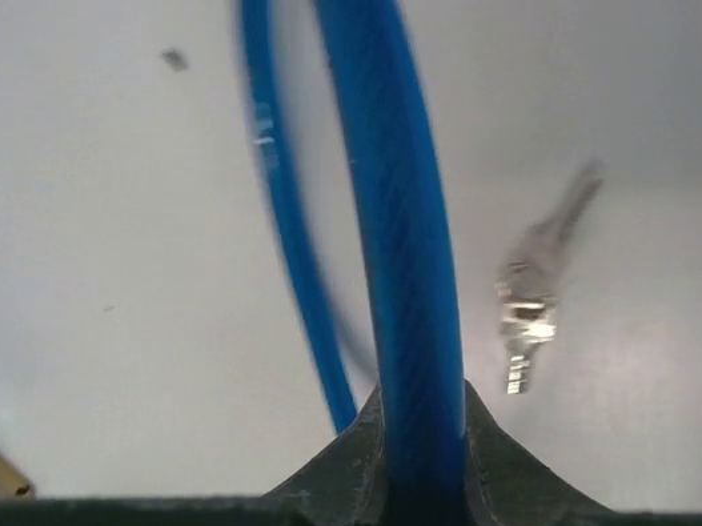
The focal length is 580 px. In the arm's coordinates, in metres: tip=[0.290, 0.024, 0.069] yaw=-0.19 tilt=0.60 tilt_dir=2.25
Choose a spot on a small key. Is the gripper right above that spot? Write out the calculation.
Small key: at (529, 273)
Where the gripper would land: (513, 287)
Error right in the image ≈ 0.006 m
Error up in the image ≈ 0.006 m
Image right, in the arm's axes = (cos(yaw), sin(yaw)) = (cos(-0.19), sin(-0.19)) = (0.982, -0.189)
Image up, in the arm's axes = (-sin(yaw), cos(yaw)) = (0.189, 0.982)
Move = error right × image right + error up × image up = 0.006 × (0.982, -0.189) + 0.006 × (0.189, 0.982) = (0.007, 0.005) m
New position = tip + move = (0.290, 0.024) + (0.007, 0.005) = (0.297, 0.029) m
Distance to move = √(0.007² + 0.005²) = 0.009 m
Lined up (within 0.02 m)? 0.009 < 0.02, so yes
